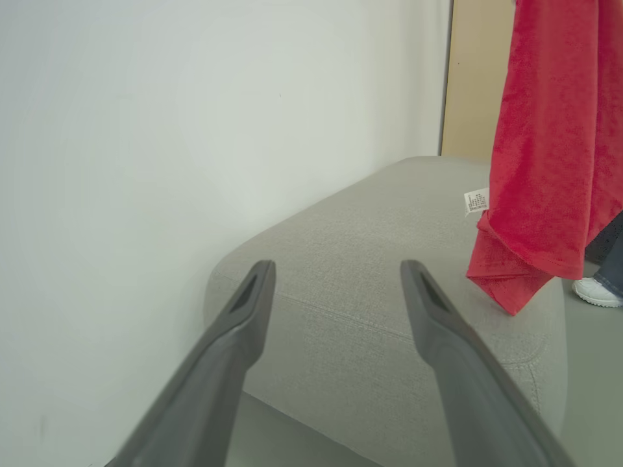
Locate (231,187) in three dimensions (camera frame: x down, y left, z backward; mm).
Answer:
(-93, 161, -659)

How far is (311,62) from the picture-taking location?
2.492ft

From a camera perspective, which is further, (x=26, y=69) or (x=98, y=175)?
(x=98, y=175)

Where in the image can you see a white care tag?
(476, 200)

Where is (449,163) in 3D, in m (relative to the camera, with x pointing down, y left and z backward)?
(-0.241, -0.470, -1.042)

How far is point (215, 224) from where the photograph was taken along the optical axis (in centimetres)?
64.6

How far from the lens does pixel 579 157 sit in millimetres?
267

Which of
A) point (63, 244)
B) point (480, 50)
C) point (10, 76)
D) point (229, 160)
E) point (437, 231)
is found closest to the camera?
point (10, 76)

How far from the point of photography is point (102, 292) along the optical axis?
0.504 m

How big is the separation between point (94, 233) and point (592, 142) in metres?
0.612

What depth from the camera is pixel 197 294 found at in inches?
25.40

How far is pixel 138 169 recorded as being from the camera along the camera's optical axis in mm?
508

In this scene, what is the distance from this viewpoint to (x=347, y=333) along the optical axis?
0.410 m

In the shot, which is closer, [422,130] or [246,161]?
[246,161]

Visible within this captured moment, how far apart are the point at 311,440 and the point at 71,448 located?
0.378 m

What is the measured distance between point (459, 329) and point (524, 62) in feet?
1.094

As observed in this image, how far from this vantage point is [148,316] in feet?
1.882

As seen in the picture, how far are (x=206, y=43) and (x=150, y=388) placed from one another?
0.618 meters
